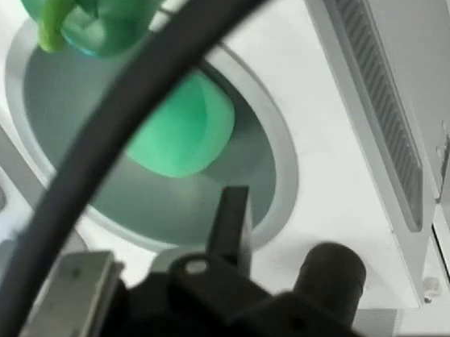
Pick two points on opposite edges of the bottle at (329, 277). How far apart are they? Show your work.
True size ≈ 3.4 cm
Endpoints: (302, 264), (362, 294)
Apparent size = √((362 − 302)² + (294 − 264)²) = 67 px
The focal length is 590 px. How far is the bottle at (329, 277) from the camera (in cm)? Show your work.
Distance = focal length × true size / apparent size = 590 × 3.4 / 67 = 29.9 cm
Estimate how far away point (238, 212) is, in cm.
13.9
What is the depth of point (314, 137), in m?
0.268
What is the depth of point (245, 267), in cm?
14.3
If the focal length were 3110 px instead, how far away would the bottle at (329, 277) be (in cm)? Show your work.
Distance = focal length × true size / apparent size = 3110 × 3.4 / 67 = 157.8 cm
